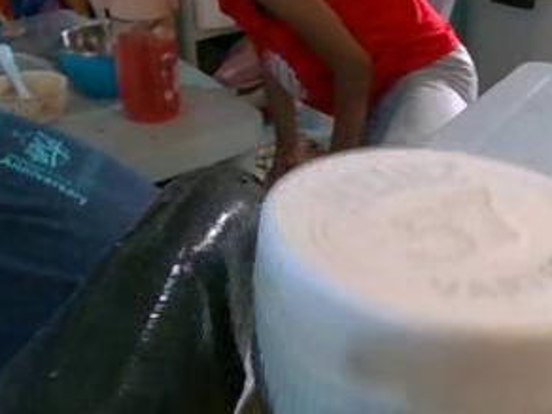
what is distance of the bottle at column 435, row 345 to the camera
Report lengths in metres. Approx. 0.058 metres
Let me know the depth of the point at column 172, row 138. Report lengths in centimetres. Approx. 102.8 centimetres
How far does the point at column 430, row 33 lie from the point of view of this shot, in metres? Approx. 0.980 metres
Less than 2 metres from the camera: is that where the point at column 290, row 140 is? Yes
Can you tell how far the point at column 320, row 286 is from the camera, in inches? Approx. 2.5 inches
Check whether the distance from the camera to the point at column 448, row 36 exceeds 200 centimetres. No
